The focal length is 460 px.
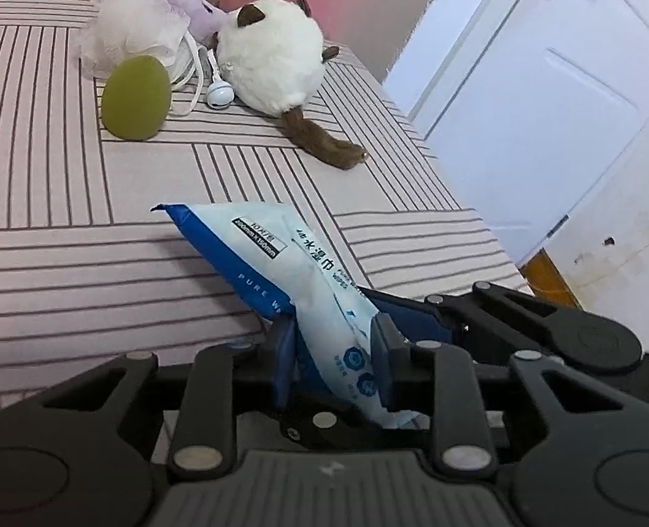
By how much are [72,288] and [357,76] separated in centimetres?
34.3

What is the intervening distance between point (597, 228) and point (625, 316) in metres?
0.305

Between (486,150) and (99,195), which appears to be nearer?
(99,195)

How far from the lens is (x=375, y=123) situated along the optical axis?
1.221 ft

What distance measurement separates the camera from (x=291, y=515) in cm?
5.1

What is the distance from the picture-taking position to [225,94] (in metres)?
0.277

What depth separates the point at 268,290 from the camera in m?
0.163

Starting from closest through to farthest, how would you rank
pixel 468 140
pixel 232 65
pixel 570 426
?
pixel 570 426 → pixel 232 65 → pixel 468 140

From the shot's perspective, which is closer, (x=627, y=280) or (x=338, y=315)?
(x=338, y=315)

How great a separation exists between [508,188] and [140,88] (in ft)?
3.281

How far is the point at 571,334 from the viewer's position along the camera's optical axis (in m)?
0.168

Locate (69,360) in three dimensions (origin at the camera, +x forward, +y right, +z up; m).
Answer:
(0.150, -0.095, -0.038)

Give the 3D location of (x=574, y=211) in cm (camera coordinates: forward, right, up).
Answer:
(133.6, 82.0, 15.6)

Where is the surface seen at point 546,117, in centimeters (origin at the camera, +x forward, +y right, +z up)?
(86.1, 47.6, 30.4)

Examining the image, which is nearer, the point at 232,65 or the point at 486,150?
the point at 232,65

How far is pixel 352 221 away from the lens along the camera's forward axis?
27.4 cm

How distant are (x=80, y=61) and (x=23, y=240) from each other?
0.157 meters

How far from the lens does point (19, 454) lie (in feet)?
0.177

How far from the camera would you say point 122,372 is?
0.291ft

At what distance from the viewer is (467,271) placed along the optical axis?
296mm

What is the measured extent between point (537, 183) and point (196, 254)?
1.079 metres

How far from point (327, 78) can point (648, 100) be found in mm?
1089

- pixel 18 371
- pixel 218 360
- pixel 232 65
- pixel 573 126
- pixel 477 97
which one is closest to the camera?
pixel 218 360
